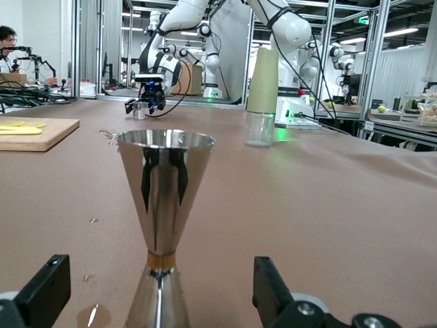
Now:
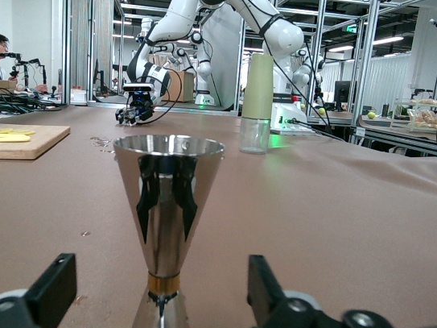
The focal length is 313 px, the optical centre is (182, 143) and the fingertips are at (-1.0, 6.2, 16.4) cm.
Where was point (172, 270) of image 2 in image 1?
[169, 248]
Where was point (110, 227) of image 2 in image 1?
[117, 215]
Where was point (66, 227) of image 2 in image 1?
[76, 214]
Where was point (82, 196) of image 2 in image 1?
[91, 186]
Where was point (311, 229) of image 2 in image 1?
[310, 220]
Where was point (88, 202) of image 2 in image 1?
[97, 192]
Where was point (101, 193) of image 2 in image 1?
[109, 183]
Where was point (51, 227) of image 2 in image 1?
[62, 214]
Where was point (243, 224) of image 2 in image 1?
[245, 215]
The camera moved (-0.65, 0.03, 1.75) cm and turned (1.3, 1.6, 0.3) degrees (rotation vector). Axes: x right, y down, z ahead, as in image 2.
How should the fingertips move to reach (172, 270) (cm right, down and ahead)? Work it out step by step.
In image 1: (169, 248)
Lens distortion: small
Without the rotation = (169, 248) rotated by (-1.3, -1.6, -0.3) degrees = (161, 256)
Parallax in y = 256 − 270 = -14 px
Pixels from centre = 256 − 143 = 113 px
Depth = (focal length × move down − pixels from centre × move ahead) ÷ parallax = (313 × 0.03 − 113 × 1.75) ÷ (-14) = (9.39 − 197.75) ÷ (-14) = -188.36 ÷ (-14) = 13.5 cm
Right of the camera = (x − centre x) × depth ÷ focal length = (172 − 182) × 13.5 ÷ 313 = -0.4 cm
Down from the camera = (y − centre y) × depth ÷ focal length = (270 − 143) × 13.5 ÷ 313 = 5.5 cm
From the fingertips = (right, down, depth) − fingertips = (-0.4, 5.5, 13.5) − (-1.0, 6.2, 16.4) = (0.6, -0.7, -2.9) cm
Between the fingers? maybe
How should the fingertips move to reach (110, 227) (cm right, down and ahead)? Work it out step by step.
In image 1: (117, 215)
Lens distortion: small
Without the rotation = (117, 215) rotated by (-1.3, -1.6, -0.3) degrees = (108, 223)
Parallax in y = 223 − 227 = -4 px, too small to triangulate
Depth ≈ 30.6 cm
Right of the camera = (x − centre x) × depth ÷ focal length = (110 − 182) × 30.6 ÷ 313 = -7.0 cm
Down from the camera = (y − centre y) × depth ÷ focal length = (227 − 143) × 30.6 ÷ 313 = 8.2 cm
From the fingertips = (right, down, depth) − fingertips = (-7.0, 8.2, 30.6) − (-1.0, 6.2, 16.4) = (-6.0, 2.0, 14.2) cm
Between the fingers? no
